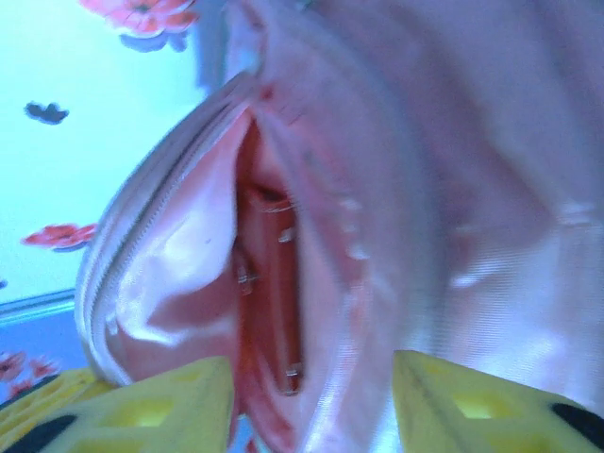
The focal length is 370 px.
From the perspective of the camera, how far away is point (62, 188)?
1.782 ft

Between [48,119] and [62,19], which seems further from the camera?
[48,119]

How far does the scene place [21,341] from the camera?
709mm

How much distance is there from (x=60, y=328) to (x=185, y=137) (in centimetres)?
79.3

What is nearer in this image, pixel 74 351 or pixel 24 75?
pixel 24 75

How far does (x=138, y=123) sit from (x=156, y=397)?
1.660 feet

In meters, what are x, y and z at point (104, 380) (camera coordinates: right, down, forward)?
(-0.084, 0.064, 0.152)

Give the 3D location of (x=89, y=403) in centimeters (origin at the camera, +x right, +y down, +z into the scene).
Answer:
(-4.1, 3.3, 6.9)

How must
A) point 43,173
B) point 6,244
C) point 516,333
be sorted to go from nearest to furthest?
1. point 516,333
2. point 43,173
3. point 6,244

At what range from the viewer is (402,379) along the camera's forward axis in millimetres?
83

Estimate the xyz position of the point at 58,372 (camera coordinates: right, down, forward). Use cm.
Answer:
(-47.4, 28.0, 70.1)

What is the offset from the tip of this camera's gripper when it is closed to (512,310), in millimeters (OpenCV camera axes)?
(74, -6, 40)

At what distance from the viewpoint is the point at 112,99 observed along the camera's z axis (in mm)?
459

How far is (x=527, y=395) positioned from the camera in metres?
0.066

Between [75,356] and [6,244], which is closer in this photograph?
[6,244]

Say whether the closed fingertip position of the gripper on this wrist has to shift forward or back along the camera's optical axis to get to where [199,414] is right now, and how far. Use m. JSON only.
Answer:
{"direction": "back", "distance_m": 0.024}

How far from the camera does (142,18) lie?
396 mm

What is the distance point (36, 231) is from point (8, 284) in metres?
0.165

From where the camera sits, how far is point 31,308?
0.730 metres

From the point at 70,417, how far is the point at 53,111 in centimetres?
49.2

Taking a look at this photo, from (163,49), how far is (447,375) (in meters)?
0.473

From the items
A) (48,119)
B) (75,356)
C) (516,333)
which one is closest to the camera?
(516,333)

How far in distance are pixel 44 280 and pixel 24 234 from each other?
0.529 feet

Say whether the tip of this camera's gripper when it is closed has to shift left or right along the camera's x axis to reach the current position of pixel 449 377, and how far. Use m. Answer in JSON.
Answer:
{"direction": "right", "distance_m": 0.028}

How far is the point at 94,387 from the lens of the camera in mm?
148

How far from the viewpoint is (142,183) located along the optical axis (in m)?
0.131

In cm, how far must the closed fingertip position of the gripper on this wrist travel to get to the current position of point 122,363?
9.9
